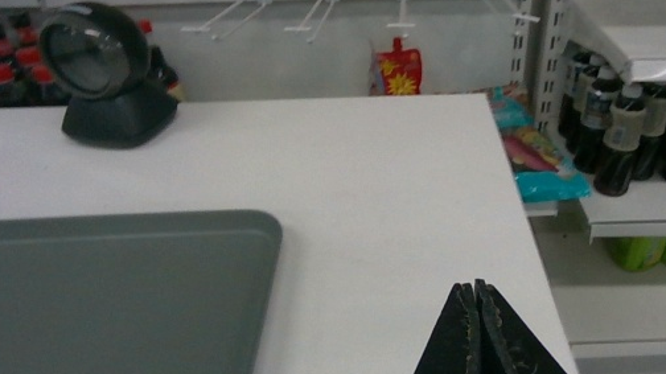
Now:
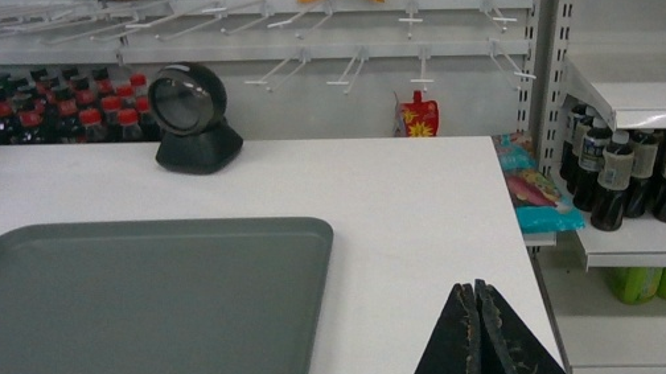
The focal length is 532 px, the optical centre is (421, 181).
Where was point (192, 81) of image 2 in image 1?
[97, 28]
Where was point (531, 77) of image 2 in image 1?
[529, 20]
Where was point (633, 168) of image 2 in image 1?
[644, 125]
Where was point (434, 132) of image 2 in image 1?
[417, 86]
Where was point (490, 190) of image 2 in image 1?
[488, 166]
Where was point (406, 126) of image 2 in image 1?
[384, 79]
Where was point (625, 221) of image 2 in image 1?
[632, 184]
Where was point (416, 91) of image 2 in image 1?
[396, 38]
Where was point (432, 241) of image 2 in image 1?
[415, 238]
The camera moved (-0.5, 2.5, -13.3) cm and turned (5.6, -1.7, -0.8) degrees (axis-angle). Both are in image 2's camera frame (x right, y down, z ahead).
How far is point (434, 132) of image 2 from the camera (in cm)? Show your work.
Same point in image 1: (417, 86)
Lens distortion: small
With the camera's turn undone = (417, 86) rotated by (-5.6, 1.7, 0.8) degrees = (434, 139)
Parallax in y = 139 - 132 = 7 px, too small to triangulate
Depth by eye ≈ 119.0 cm
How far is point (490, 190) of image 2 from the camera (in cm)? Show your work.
Same point in image 1: (488, 166)
Lens distortion: small
With the camera's turn undone = (488, 166) rotated by (-5.6, 1.7, 0.8) degrees = (504, 219)
Parallax in y = 219 - 190 = 29 px
Pixels from centre = 219 - 181 = 38 px
Depth = (focal length × move down - pixels from centre × move ahead) / parallax = (532 × 2.5 - 38 × (-13.3)) / 29 = (1330 - (-505.4)) / 29 = 1835.4 / 29 = 63.3 cm
